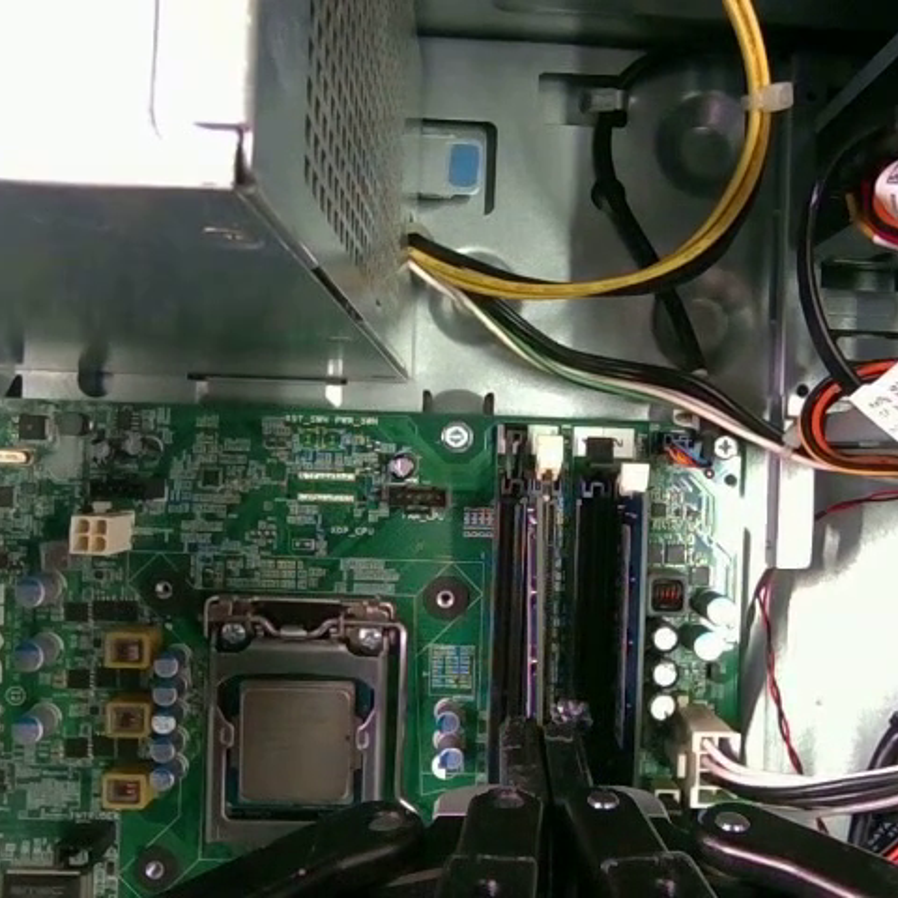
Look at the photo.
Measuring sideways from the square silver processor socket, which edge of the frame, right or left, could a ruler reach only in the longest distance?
right
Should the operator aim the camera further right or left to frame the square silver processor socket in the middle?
left
